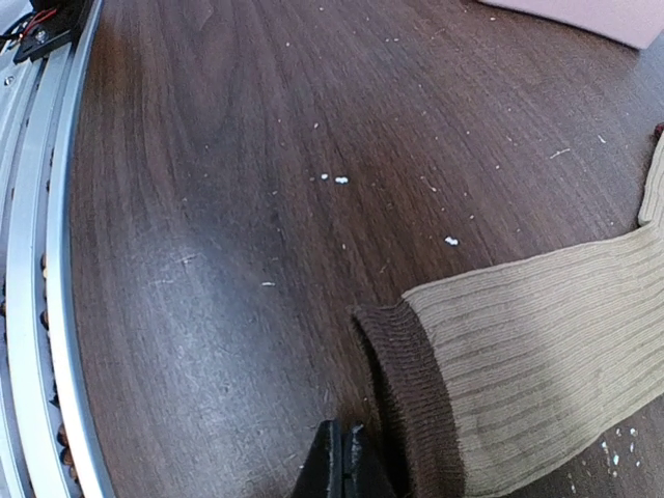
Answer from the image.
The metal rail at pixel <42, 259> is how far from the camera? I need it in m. 0.124
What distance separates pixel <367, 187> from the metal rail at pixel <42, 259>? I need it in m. 0.154
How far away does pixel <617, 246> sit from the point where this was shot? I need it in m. 0.131
